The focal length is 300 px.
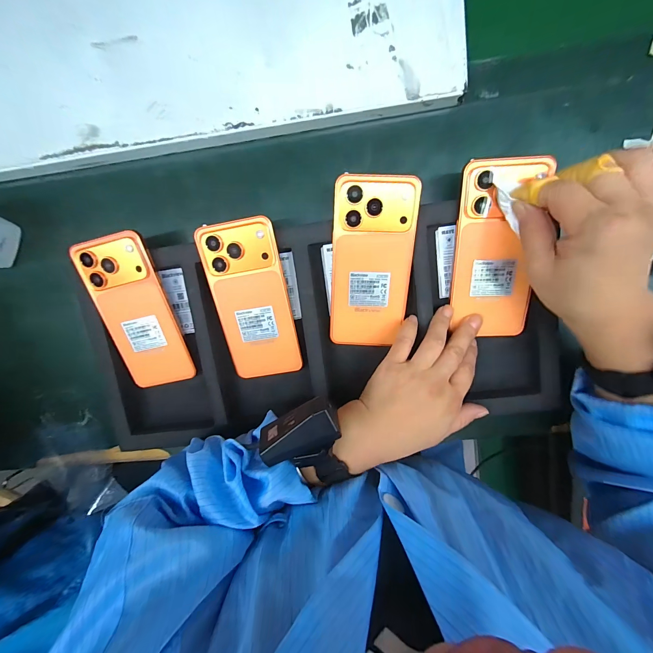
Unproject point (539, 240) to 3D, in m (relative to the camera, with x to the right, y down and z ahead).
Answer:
(0.166, -0.067, 0.233)

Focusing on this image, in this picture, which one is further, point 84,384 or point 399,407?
point 84,384

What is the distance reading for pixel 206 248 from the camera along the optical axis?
0.940 ft

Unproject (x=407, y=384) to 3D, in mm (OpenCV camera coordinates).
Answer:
(72, 52, 265)

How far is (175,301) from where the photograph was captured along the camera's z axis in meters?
0.329

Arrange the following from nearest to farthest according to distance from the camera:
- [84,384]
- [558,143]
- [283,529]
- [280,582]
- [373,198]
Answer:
[280,582]
[283,529]
[373,198]
[558,143]
[84,384]

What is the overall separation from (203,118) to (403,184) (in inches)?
8.03

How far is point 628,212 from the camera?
0.188 meters

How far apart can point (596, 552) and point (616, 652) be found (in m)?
0.070

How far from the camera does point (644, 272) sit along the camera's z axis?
211 millimetres

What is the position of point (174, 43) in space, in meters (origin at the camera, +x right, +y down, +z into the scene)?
(-0.145, -0.270, 0.284)

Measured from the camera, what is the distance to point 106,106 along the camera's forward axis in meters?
0.294

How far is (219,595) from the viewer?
0.651 ft

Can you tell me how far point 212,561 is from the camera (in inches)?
8.31

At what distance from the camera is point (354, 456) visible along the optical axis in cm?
26.6

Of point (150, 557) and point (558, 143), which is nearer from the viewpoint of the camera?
point (150, 557)

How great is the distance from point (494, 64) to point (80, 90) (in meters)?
0.403

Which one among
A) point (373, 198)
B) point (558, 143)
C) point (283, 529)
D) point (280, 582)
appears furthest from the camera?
point (558, 143)

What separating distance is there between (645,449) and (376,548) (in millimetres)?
222

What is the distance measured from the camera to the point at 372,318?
307mm

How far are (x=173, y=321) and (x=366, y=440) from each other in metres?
0.231

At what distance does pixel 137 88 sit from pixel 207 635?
0.446 m

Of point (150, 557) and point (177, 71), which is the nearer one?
point (150, 557)
